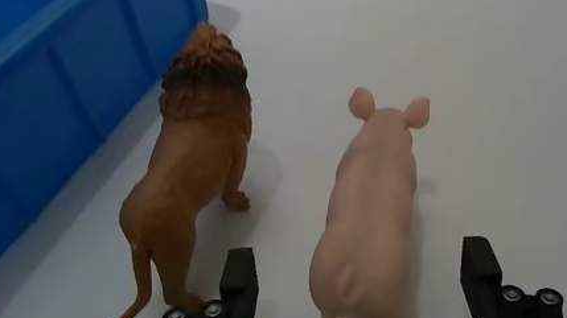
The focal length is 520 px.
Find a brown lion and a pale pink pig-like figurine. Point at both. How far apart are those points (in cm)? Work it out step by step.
Brown lion: pixel (197, 161), depth: about 17.5 cm
Pale pink pig-like figurine: pixel (362, 256), depth: about 15.0 cm
Offset in the image plane: about 6.1 cm
Depth offset = 17.5 - 15.0 = 2.5 cm
Straight-line distance = sqrt(offset in the image plane^2 + depth offset^2) = sqrt(6.1^2 + 2.5^2) = 6.6 cm
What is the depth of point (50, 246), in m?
0.21
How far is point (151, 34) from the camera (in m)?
0.26
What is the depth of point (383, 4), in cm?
33.1
